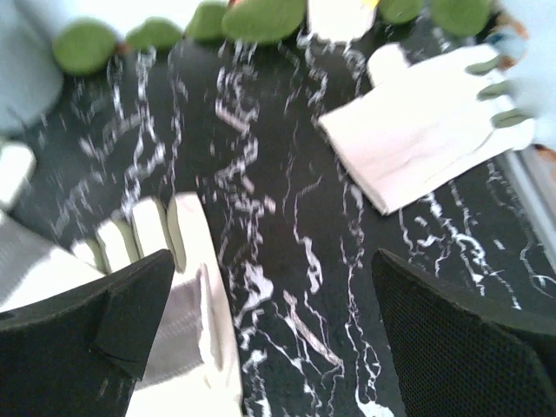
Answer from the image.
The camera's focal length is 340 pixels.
The point at <195, 334> appears at a camera distance of 30 cm.
The distance from the camera to the point at <396, 287> is 12 cm.
The point at <347, 306> and the point at <432, 332> sit about 21 cm from each other.
Of the point at <168, 95> and the point at <438, 331>, the one in front from the camera's view is the point at <438, 331>.
The actual distance between the point at <380, 212> and the point at <168, 95> is close to 30 cm.
The distance from the camera to the point at <432, 332> comes out to 9 cm.
